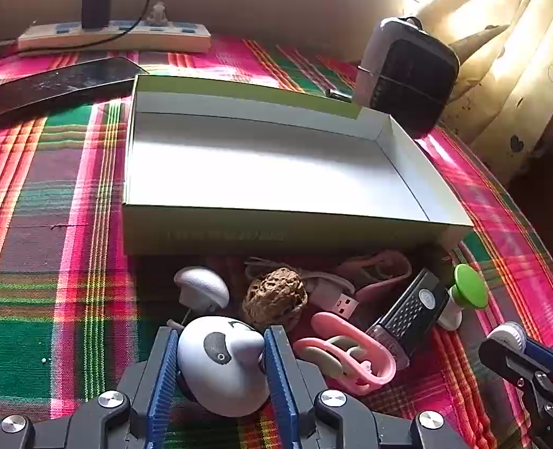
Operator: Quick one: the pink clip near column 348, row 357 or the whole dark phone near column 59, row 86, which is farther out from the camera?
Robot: whole dark phone
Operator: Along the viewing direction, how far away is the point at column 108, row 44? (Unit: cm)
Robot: 32.8
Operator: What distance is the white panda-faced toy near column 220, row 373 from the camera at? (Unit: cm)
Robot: 10.4
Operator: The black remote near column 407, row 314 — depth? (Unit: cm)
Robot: 15.5
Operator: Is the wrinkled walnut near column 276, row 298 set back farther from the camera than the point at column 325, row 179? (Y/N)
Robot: N.
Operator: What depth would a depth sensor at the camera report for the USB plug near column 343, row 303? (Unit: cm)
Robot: 16.4
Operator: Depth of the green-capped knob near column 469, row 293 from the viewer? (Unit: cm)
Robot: 17.5
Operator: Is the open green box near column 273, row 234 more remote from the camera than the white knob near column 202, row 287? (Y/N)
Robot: Y.
